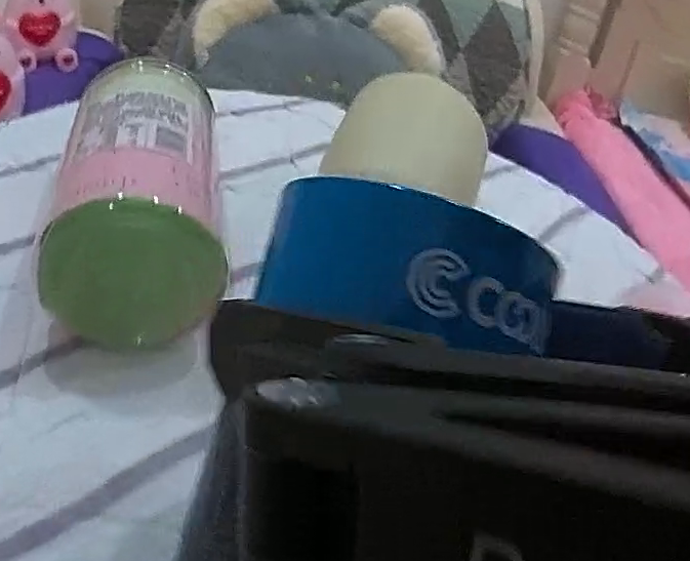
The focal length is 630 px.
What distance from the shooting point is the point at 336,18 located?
2.759 ft

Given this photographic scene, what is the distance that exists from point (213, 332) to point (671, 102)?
1.29 meters

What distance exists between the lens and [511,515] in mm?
40

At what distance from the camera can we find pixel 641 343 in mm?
126

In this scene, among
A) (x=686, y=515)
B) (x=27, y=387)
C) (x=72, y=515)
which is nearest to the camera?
(x=686, y=515)

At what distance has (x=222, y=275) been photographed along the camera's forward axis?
0.20m

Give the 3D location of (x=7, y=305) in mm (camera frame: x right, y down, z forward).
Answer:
(-123, 6, 210)

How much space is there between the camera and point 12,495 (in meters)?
0.15

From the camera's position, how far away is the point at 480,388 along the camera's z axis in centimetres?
6.6

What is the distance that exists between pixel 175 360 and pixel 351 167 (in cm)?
10.3

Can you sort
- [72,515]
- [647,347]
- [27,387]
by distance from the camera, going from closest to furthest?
1. [647,347]
2. [72,515]
3. [27,387]

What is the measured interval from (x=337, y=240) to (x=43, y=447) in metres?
0.12

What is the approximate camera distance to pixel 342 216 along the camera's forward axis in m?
0.11

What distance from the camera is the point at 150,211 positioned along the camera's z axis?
0.18 m

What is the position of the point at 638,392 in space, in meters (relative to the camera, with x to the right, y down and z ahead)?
(0.032, 0.010, 0.062)

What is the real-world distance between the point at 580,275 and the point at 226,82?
602mm

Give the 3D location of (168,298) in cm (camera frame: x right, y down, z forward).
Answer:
(-5.6, 0.5, 19.8)

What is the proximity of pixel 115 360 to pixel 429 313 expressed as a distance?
139 mm

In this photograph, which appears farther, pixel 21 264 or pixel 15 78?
pixel 15 78

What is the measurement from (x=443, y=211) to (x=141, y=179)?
115 millimetres

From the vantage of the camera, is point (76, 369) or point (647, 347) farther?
point (76, 369)

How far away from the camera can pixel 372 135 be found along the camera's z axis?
0.27 m

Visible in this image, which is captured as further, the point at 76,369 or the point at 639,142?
the point at 639,142
